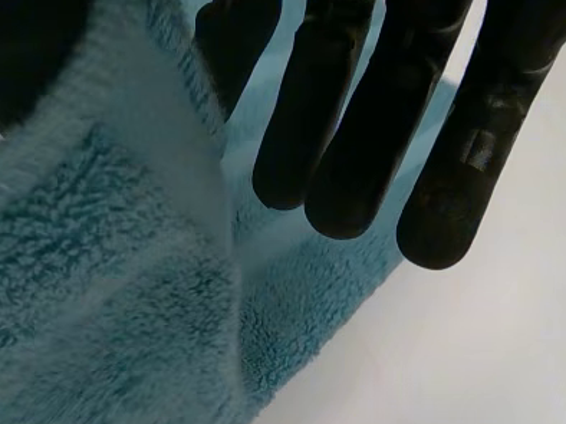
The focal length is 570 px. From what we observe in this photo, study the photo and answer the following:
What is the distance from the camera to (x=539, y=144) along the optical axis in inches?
18.02

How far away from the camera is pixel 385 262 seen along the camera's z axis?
0.301 meters

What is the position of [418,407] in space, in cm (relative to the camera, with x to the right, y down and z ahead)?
(6.7, 9.6, 27.6)

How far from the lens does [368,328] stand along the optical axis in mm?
279

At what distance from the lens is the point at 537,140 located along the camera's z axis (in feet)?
1.504

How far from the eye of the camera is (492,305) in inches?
13.28

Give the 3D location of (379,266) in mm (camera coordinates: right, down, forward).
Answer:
(50, 29, 296)

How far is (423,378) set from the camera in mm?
284

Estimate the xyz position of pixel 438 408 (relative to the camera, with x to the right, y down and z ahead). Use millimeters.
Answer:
(79, 99, 282)

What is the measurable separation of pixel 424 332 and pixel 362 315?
0.041 metres

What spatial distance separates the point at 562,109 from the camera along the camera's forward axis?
1.666 ft

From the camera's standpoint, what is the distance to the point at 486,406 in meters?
0.301

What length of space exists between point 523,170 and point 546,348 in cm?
13.8

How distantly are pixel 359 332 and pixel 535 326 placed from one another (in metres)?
0.141

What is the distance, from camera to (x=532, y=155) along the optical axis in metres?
0.442
